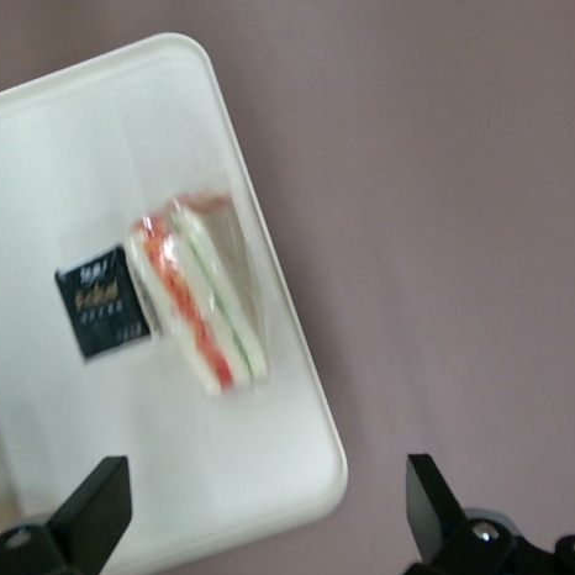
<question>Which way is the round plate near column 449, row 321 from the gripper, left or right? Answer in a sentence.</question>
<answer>I can't see the round plate here.</answer>
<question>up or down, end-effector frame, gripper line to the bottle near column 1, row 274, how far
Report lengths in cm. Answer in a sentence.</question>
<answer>I don't see the bottle anywhere in the frame.</answer>
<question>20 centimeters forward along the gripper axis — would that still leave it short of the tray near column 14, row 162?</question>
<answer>yes</answer>
